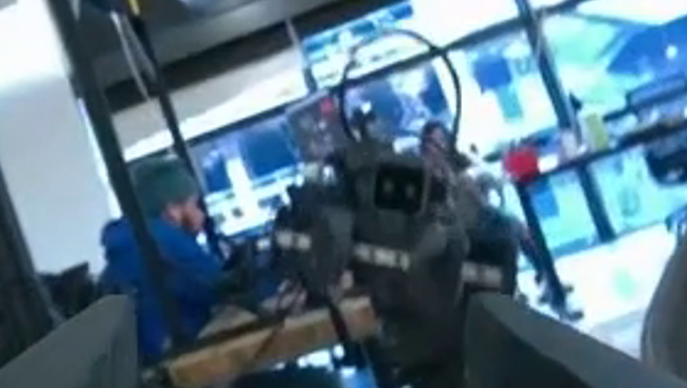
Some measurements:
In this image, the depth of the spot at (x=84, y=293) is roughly 197.9 cm.
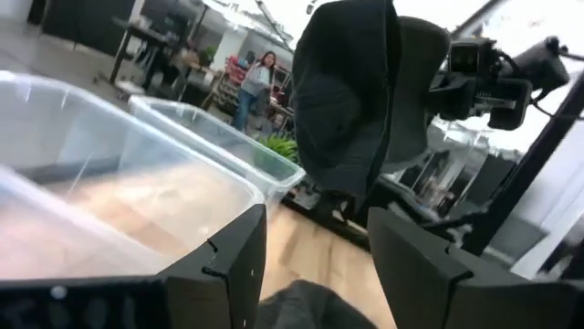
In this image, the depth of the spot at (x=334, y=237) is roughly 67.1 cm.
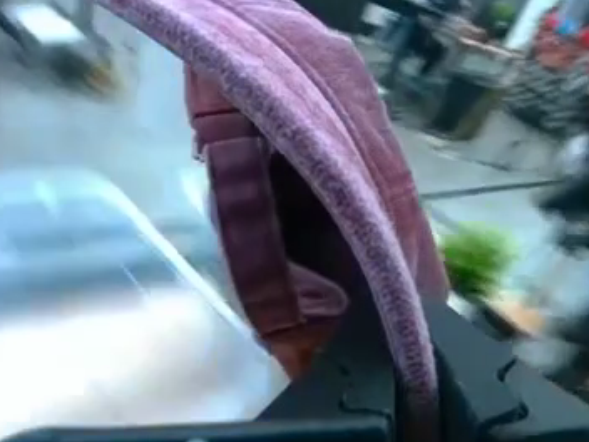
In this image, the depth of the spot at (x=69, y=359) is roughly 48.7 cm.
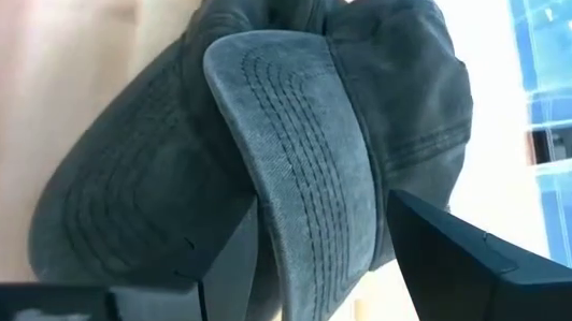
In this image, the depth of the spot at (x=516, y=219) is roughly 44.6 cm.
